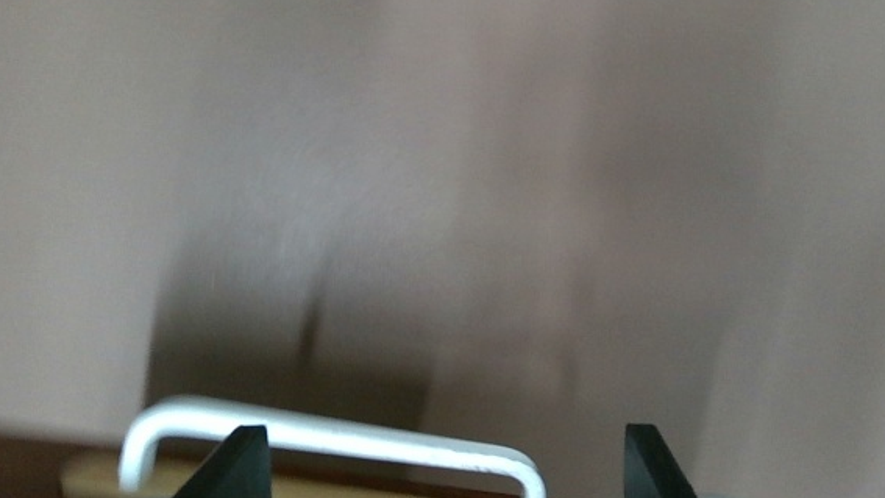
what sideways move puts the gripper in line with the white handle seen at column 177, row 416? I'd say 0.126 metres left.
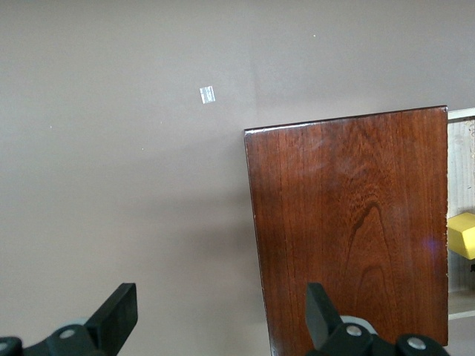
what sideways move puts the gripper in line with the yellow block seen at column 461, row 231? I'd say 0.344 metres right.
